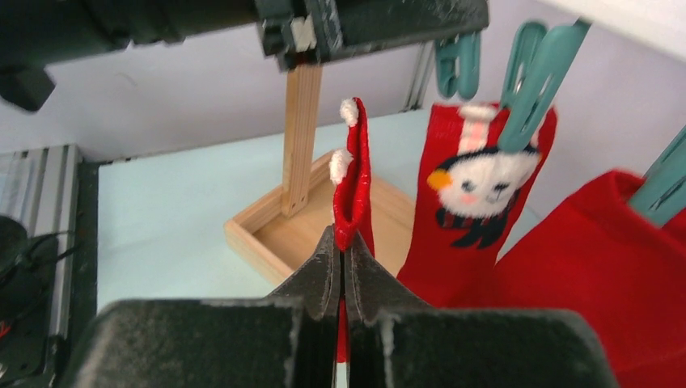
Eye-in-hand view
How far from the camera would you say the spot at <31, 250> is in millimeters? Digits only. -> 463
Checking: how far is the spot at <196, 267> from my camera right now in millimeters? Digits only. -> 494
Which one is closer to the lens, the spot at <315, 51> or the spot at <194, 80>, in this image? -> spot at <315, 51>
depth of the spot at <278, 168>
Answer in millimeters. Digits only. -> 648
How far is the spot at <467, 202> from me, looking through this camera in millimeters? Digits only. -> 190
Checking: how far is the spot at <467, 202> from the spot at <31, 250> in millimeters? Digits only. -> 564
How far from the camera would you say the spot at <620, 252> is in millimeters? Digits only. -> 159
